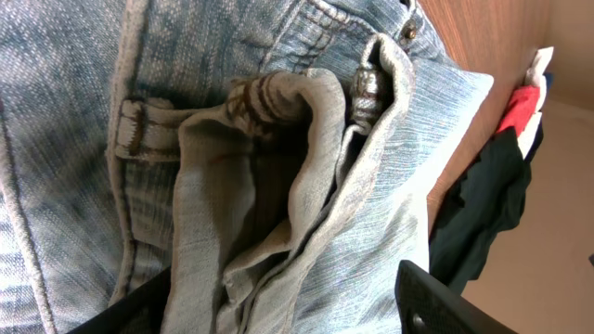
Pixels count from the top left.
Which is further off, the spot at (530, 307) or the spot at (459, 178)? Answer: the spot at (530, 307)
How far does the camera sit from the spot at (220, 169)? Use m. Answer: approx. 0.076 meters
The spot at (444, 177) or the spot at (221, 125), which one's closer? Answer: the spot at (221, 125)
